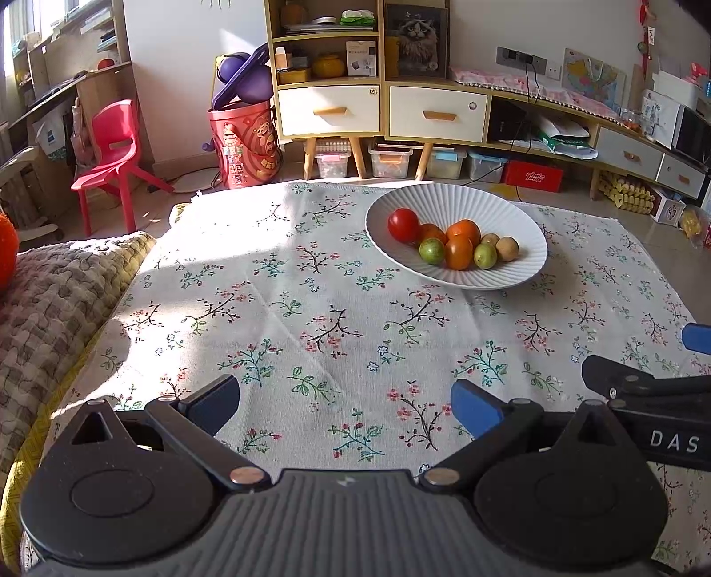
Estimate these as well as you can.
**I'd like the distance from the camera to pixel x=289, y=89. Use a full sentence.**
The z-distance from the camera to pixel x=289, y=89 is 96.7 cm.

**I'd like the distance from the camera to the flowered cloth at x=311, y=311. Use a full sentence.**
The z-distance from the camera to the flowered cloth at x=311, y=311 is 31.3 cm.

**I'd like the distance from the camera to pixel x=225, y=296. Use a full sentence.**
The z-distance from the camera to pixel x=225, y=296 is 32.9 cm.

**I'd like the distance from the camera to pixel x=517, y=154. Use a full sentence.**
The z-distance from the camera to pixel x=517, y=154 is 113.7 cm.

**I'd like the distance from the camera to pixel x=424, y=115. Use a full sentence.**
The z-distance from the camera to pixel x=424, y=115 is 101.5 cm.

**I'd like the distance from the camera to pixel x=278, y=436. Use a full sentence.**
The z-distance from the camera to pixel x=278, y=436 is 22.6 cm.

